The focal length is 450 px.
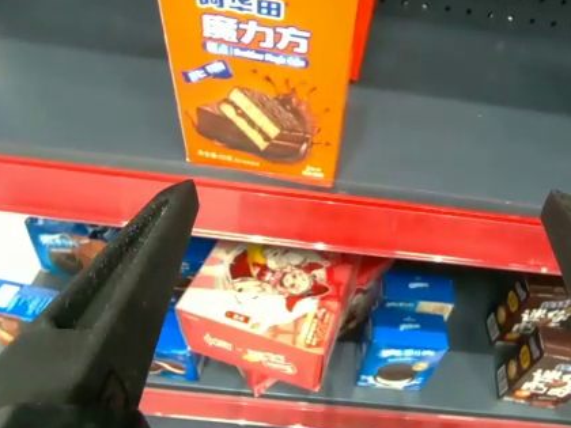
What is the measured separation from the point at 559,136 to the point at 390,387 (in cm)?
40.3

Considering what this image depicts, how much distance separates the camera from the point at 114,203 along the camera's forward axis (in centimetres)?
31.9

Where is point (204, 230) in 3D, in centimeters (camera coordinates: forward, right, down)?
(31.9, -5.5, 1.2)

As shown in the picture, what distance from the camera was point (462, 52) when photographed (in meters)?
0.43

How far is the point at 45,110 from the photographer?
1.116ft

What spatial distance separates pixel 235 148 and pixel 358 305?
0.37 meters

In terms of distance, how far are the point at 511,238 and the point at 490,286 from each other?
46.6 centimetres

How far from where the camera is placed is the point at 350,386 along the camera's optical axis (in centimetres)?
60.0

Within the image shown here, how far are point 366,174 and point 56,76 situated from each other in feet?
0.84

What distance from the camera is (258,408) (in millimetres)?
603

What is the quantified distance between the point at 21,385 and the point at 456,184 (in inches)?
11.24

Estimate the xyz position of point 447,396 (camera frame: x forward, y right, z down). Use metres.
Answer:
(0.596, 0.229, 0.257)

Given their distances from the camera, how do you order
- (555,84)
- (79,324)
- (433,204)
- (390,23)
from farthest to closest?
1. (390,23)
2. (555,84)
3. (433,204)
4. (79,324)

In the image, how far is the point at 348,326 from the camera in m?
0.63

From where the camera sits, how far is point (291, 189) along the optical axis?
29.7cm

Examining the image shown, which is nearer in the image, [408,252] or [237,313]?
[408,252]

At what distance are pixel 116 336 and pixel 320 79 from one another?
0.19 metres

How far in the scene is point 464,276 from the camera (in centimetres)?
72.1

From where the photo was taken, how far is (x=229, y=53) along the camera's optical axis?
24.3 centimetres

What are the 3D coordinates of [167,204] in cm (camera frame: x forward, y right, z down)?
(11.4, -2.9, -0.2)

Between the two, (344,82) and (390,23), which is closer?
(344,82)

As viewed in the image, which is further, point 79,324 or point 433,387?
point 433,387

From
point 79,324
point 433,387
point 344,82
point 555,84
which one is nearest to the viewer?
point 79,324
